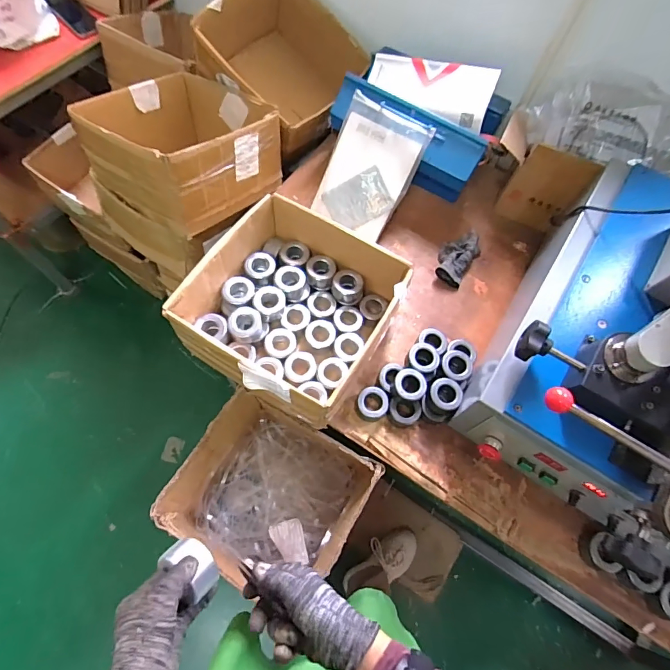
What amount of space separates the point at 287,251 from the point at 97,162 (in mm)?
449

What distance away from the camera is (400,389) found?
2.418ft

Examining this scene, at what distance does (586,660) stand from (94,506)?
1.533 meters

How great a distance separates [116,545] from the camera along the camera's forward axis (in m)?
1.234

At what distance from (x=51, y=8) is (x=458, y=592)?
2.012 m

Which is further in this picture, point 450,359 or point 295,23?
point 295,23

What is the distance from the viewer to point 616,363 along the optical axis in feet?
1.826

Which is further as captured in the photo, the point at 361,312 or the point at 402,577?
the point at 402,577

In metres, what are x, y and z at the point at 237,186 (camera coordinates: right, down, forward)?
(-0.212, -0.324, 0.874)

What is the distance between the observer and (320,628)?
38.1 cm

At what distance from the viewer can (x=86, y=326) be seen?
57.95 inches

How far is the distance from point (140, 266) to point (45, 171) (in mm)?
379

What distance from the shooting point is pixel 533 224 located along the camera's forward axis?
0.977 metres

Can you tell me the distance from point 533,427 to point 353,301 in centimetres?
40.0

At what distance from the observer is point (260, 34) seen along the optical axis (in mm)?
1077

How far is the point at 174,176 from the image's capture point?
2.456ft

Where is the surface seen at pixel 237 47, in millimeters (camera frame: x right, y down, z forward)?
(-252, -739, 1032)

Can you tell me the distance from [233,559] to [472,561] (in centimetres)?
78.5

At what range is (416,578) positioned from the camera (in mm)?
1205

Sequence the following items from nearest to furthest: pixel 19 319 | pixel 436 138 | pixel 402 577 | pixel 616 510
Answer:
1. pixel 616 510
2. pixel 436 138
3. pixel 402 577
4. pixel 19 319

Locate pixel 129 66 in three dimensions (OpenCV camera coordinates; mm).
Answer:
(-579, -756, 1130)

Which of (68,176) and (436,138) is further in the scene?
(68,176)

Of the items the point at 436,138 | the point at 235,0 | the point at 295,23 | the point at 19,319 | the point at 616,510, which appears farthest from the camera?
the point at 19,319
